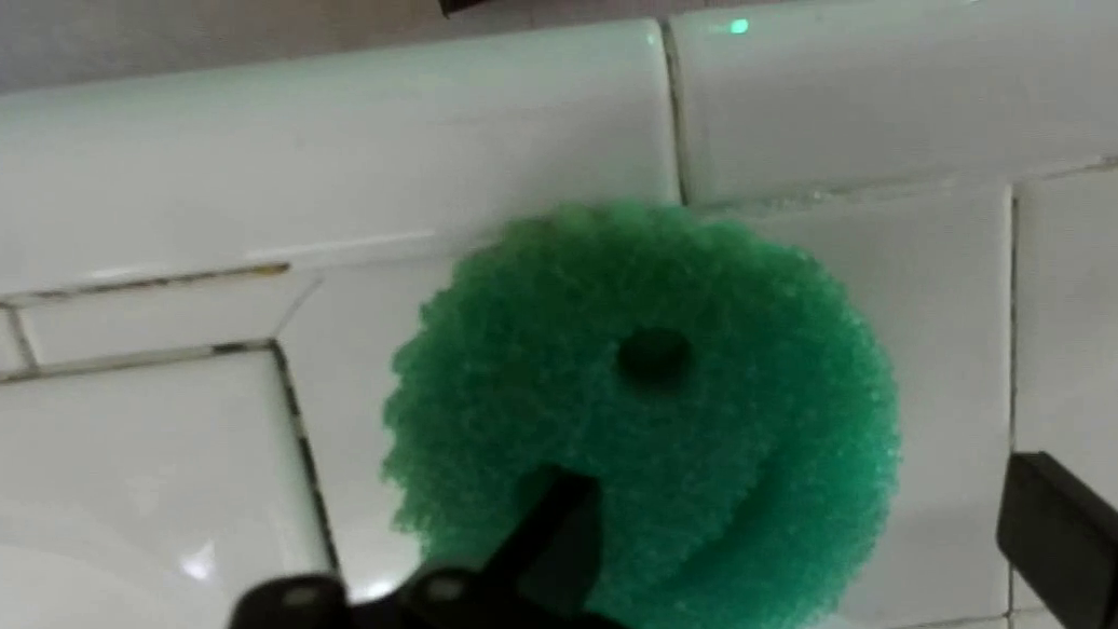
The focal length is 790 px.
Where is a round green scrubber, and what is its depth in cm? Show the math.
Location: (728, 421)
Endpoints: (415, 332), (888, 507)
Span in pixels = sqrt((888 - 415)^2 + (507 - 332)^2) = 504 px
Real span ≈ 9.8 cm
Distance = focal length * real span / span in pixels = 790 * 9.8 / 504 = 15.4 cm
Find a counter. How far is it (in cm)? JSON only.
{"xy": [944, 325], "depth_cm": 18.5}
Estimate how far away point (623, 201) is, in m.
0.172
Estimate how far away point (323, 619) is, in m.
0.100
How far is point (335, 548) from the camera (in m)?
0.195
